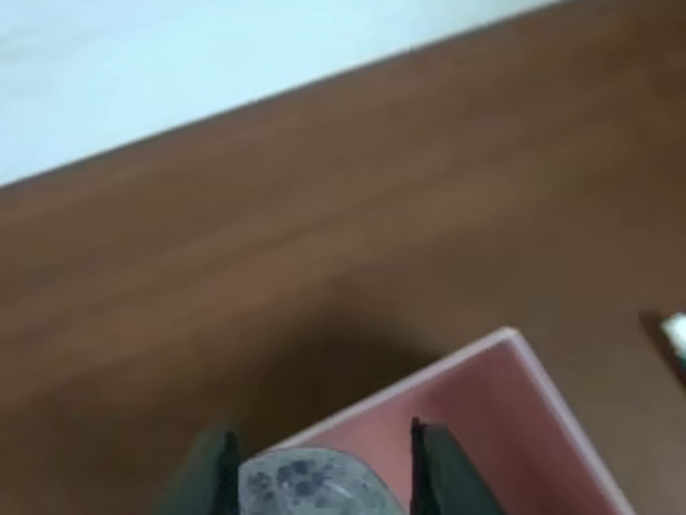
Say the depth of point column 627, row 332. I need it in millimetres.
529

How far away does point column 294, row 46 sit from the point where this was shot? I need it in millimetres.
545

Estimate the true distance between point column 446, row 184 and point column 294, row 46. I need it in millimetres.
149

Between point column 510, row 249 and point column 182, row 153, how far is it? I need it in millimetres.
246

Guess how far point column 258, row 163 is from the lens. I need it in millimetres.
563

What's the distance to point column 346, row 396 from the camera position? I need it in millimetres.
501

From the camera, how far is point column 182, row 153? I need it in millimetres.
562

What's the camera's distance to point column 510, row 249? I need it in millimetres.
549

